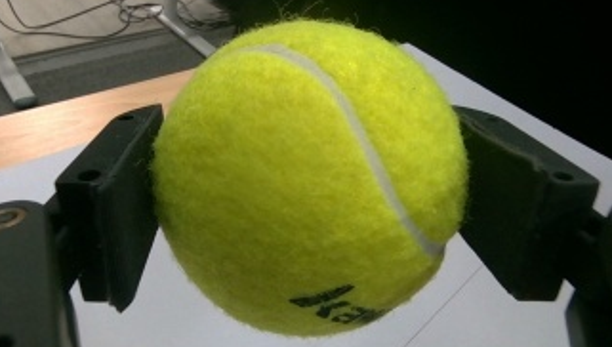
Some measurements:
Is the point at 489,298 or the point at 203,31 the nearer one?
The point at 489,298 sits closer.
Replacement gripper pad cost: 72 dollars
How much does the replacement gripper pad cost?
The replacement gripper pad costs 72 dollars.
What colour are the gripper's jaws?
Black or very dark grey.
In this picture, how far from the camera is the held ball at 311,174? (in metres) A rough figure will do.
Its depth is about 0.07 m.
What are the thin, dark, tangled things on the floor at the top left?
They look like cables.
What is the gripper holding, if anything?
The gripper is holding a tennis ball between its two jaws.
